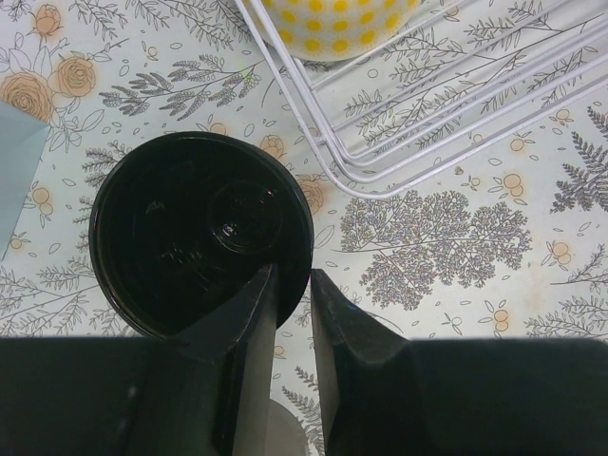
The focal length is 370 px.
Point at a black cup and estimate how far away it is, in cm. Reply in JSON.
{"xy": [197, 209], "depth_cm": 20.5}
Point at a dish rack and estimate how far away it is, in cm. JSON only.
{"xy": [476, 70], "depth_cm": 23.9}
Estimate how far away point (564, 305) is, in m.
0.262
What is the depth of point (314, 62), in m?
0.242
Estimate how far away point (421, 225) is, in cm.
25.8
